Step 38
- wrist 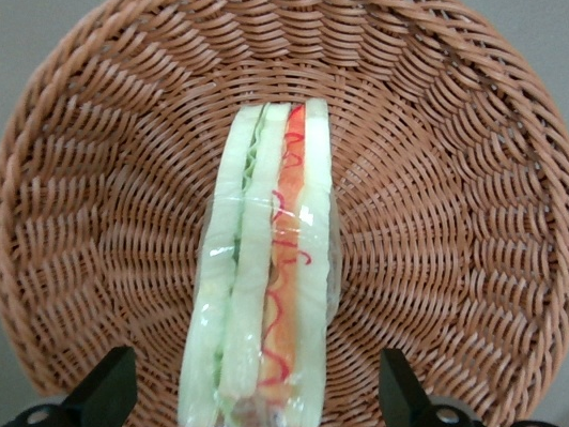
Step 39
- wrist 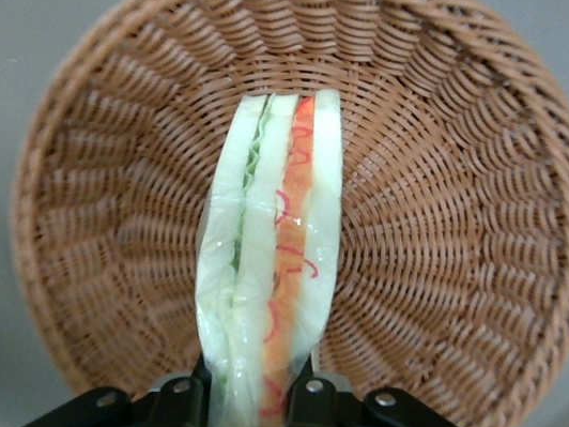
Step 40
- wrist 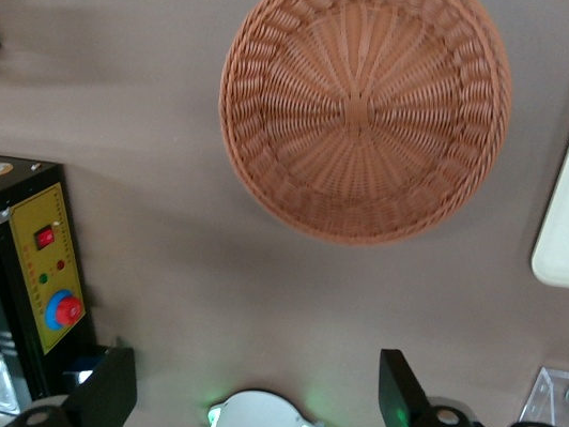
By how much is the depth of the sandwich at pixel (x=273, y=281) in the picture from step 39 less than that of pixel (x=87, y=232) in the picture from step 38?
103 millimetres
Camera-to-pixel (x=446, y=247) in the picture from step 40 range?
523 millimetres
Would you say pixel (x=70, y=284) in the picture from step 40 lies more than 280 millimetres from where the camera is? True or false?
True
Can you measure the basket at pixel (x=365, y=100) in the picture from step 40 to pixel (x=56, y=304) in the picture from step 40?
505 millimetres
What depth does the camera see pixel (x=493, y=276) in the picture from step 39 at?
233 millimetres
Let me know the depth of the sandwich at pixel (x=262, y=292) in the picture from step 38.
150 millimetres
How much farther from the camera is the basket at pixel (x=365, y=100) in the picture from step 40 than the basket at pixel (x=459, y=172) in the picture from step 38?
231 millimetres
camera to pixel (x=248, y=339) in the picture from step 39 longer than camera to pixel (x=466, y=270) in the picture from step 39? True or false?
False
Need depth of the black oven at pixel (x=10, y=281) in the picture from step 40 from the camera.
517 millimetres
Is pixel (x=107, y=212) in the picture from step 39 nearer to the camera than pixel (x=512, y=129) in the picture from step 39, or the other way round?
Pixel (x=512, y=129) in the picture from step 39
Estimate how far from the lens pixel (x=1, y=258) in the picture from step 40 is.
499 millimetres
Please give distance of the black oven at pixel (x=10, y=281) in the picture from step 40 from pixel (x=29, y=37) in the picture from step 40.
300 millimetres
